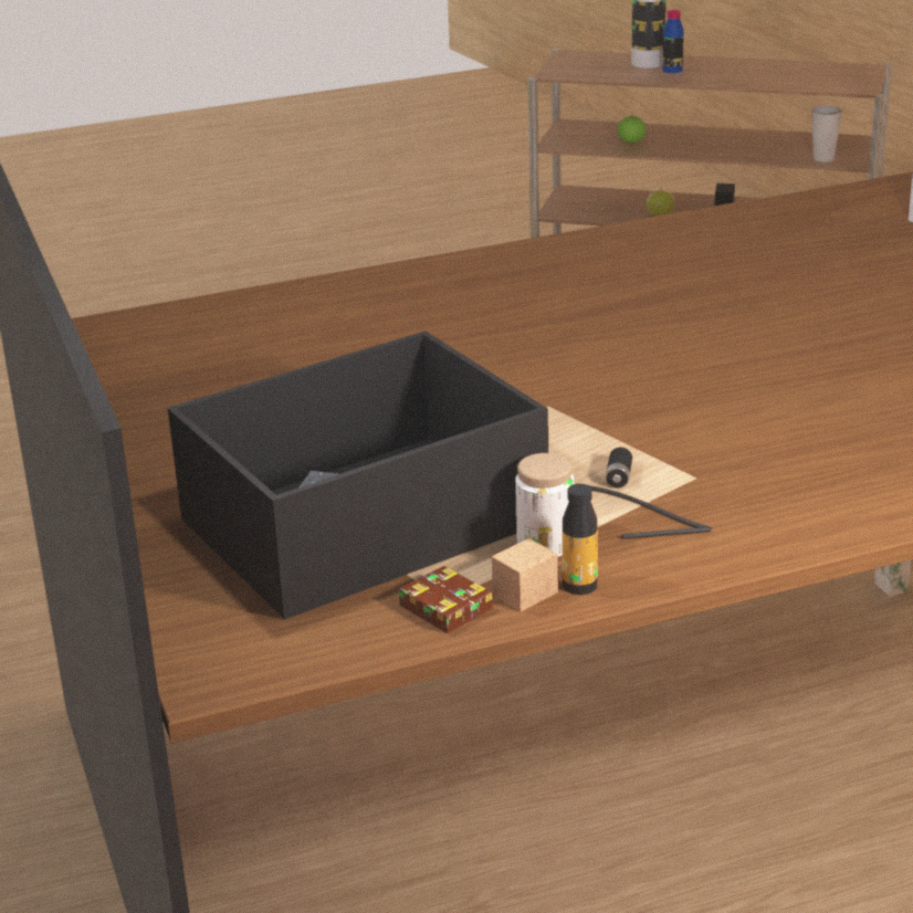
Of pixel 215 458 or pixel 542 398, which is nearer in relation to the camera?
pixel 215 458

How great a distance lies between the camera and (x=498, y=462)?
2276 millimetres

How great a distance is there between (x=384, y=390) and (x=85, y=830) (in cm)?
108.0

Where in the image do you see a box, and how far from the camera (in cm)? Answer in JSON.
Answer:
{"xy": [525, 574], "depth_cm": 216.3}

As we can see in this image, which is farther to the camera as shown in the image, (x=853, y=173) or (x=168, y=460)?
(x=853, y=173)

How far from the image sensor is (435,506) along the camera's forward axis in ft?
7.374

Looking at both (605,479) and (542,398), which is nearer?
(605,479)

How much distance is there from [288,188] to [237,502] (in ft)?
12.408

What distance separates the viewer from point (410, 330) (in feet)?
9.592

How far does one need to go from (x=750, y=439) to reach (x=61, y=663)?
1375 millimetres

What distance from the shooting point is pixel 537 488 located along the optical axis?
7.335 ft

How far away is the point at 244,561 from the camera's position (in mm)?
2247

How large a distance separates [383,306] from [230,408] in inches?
27.26

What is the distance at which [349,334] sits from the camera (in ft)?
9.568

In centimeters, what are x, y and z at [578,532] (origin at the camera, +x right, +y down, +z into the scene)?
(14.9, 9.3, 216.8)

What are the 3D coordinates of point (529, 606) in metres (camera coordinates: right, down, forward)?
(0.090, 0.186, 2.190)

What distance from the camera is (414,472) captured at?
2.206 m

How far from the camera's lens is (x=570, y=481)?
7.388 feet
